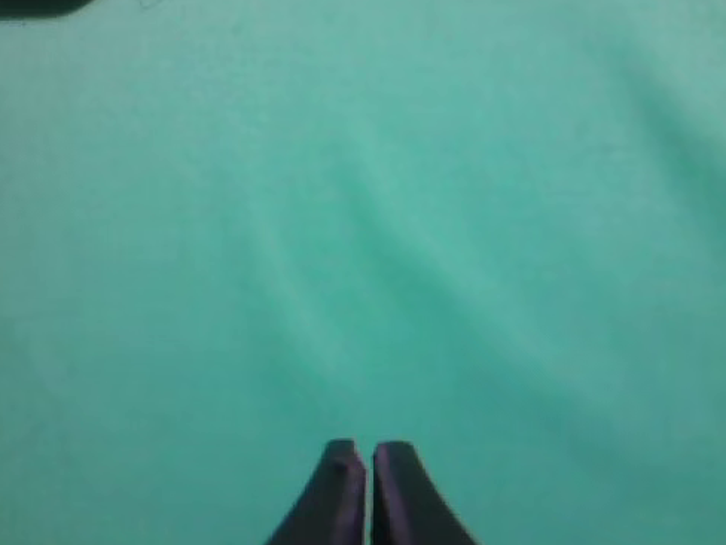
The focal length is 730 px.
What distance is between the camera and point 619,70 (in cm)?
26.6

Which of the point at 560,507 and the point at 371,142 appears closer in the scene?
the point at 560,507

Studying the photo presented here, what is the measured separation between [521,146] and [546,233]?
0.111 ft

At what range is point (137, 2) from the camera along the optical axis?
31.4 centimetres

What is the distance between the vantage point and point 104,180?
304mm

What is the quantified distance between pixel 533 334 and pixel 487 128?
7.8cm

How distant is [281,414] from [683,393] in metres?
0.140

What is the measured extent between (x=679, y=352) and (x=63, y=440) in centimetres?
23.0

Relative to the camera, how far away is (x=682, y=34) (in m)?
0.263

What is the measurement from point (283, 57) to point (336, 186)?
0.059 m

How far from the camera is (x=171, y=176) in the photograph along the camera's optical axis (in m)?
0.298

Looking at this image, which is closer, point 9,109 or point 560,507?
point 560,507

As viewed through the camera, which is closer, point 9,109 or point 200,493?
point 200,493

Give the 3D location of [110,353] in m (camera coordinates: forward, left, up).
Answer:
(0.290, 0.099, -0.032)

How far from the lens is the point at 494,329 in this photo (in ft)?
0.856

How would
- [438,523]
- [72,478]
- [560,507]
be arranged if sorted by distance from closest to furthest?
[438,523] < [560,507] < [72,478]

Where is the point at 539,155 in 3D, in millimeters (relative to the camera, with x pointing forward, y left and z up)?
(268, -65, 43)

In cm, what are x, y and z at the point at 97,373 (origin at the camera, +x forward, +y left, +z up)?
(28.9, 10.4, -4.0)

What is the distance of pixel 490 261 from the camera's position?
266mm

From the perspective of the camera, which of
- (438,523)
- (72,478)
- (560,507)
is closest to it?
(438,523)

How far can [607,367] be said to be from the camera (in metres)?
0.250

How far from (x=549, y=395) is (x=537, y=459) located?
2.2 centimetres

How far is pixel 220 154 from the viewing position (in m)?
0.295
